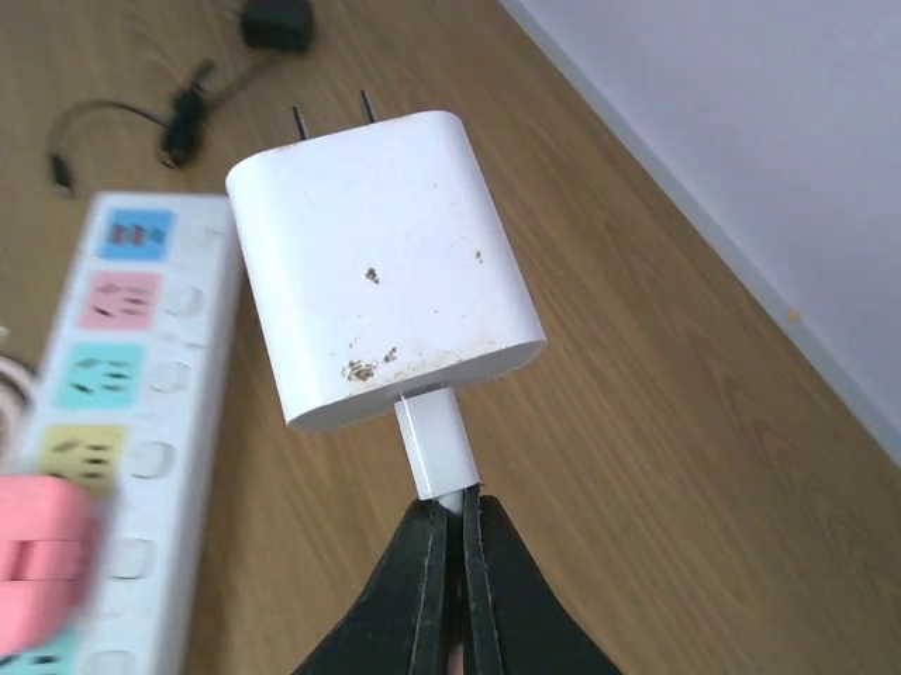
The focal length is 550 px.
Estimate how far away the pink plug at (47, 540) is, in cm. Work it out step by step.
True size ≈ 6.1 cm
Endpoints: (47, 477), (47, 640)
Apparent size = 640 - 477 = 163 px
Distance = focal length * true size / apparent size = 550 * 6.1 / 163 = 20.6 cm
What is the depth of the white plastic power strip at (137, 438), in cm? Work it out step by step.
True size ≈ 8.2 cm
Endpoints: (28, 422), (213, 450)
Apparent size = sqrt((213 - 28)^2 + (450 - 422)^2) = 187 px
Distance = focal length * true size / apparent size = 550 * 8.2 / 187 = 24.1 cm
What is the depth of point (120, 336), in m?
0.273
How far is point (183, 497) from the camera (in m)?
0.244
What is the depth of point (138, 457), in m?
0.248
